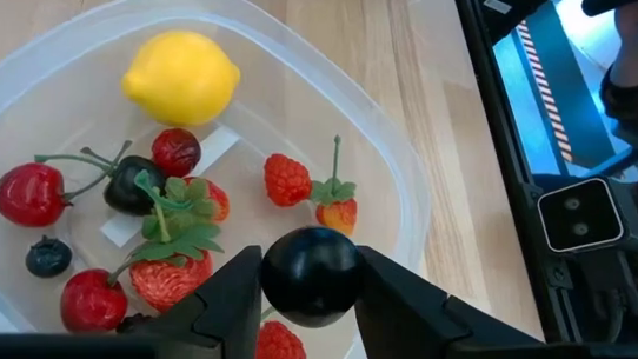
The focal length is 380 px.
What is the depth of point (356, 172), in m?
0.24
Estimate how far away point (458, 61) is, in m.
0.34
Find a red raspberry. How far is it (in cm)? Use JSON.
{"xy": [287, 177], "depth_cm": 18.6}
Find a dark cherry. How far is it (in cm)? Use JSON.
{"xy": [132, 185], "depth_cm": 15.2}
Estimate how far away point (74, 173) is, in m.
0.17
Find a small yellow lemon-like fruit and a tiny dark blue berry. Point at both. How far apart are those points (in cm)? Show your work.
Small yellow lemon-like fruit: pixel (181, 77), depth ≈ 16.5 cm
Tiny dark blue berry: pixel (46, 258), depth ≈ 14.1 cm
Offset across the image ≈ 8.8 cm
Depth offset = 16.5 - 14.1 = 2.4 cm
Straight-line distance = √(offset across the image² + depth offset²) = √(8.8² + 2.4²) = 9.1 cm
